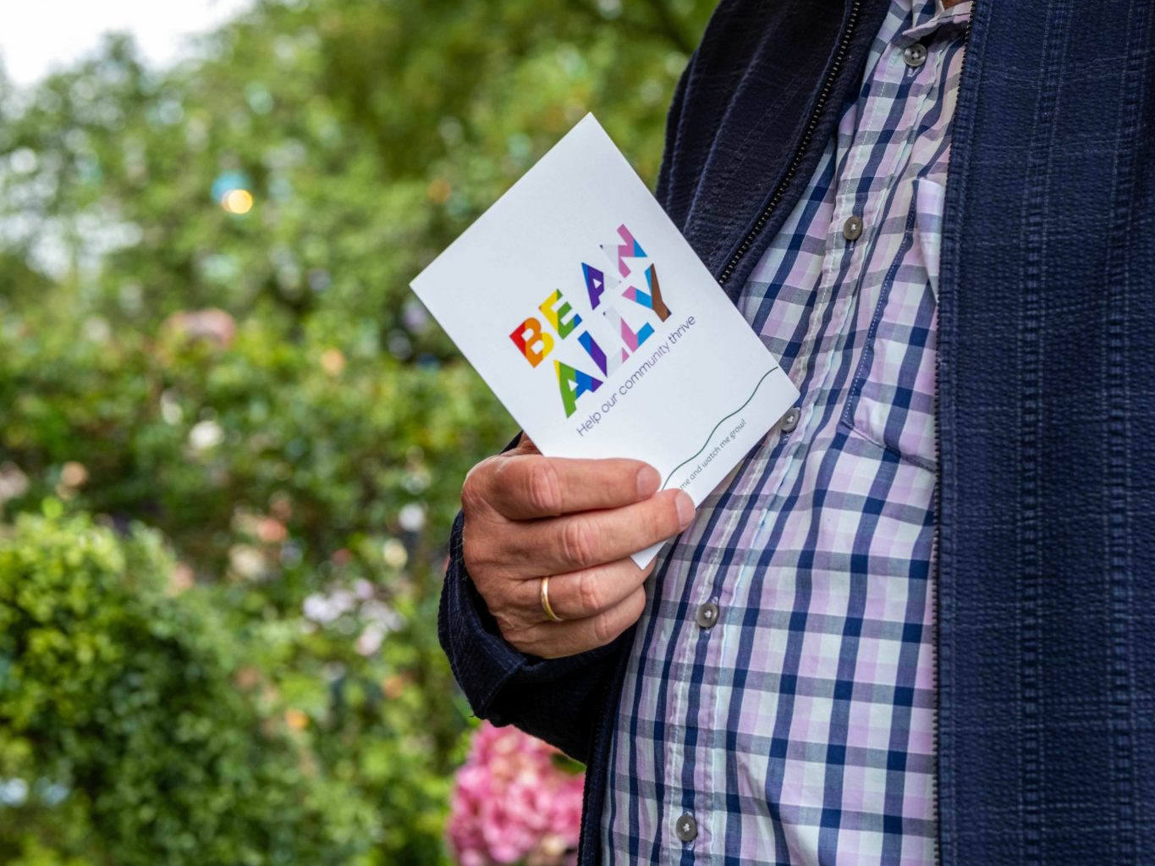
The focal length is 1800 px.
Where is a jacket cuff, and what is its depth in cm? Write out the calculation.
Location: (489, 646)
Endpoints: (443, 581), (527, 686)
Span in pixels = sqrt((527 - 443)^2 + (686 - 581)^2) = 134 px
Physical span ≈ 6.3 cm
Depth = focal length * physical span / span in pixels = 1800 * 6.3 / 134 = 84.6 cm
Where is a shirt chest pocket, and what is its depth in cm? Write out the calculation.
Location: (902, 342)
Endpoints: (888, 450), (921, 179)
Span in pixels = sqrt((921 - 888)^2 + (450 - 179)^2) = 273 px
Physical span ≈ 11.4 cm
Depth = focal length * physical span / span in pixels = 1800 * 11.4 / 273 = 75.2 cm
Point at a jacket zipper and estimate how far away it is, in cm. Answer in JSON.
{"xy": [803, 136], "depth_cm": 84.6}
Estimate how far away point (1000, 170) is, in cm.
72.1
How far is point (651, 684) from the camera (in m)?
0.80
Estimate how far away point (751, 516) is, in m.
0.78
